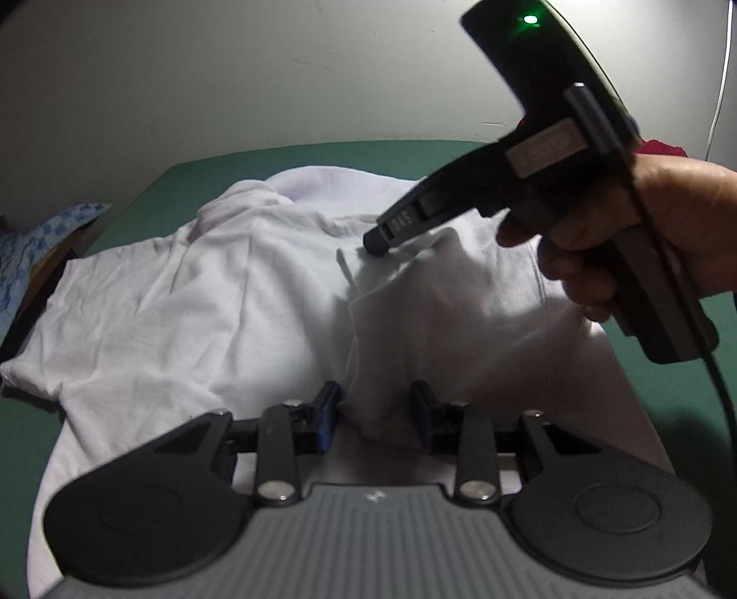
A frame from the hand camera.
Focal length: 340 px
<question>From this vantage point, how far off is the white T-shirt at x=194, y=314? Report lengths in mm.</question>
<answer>196 mm</answer>
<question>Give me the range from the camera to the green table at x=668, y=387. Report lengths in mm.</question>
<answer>165 mm</answer>
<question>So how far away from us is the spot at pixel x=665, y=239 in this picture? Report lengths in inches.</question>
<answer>4.2 in</answer>
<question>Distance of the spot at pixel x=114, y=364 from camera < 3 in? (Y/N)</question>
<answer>N</answer>
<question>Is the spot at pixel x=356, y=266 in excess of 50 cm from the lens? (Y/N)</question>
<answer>N</answer>
